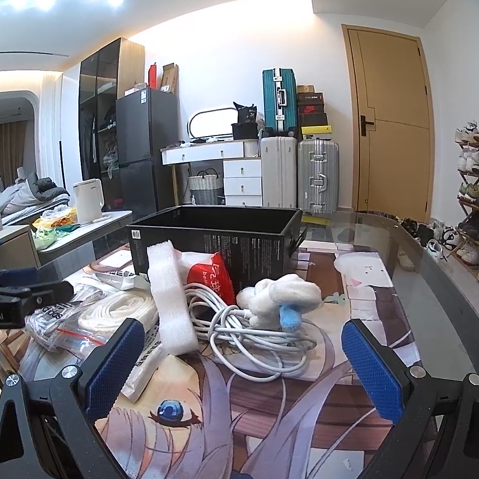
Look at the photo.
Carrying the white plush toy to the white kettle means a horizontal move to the left in the frame.
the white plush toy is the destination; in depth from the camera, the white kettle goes closer
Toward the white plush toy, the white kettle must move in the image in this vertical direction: down.
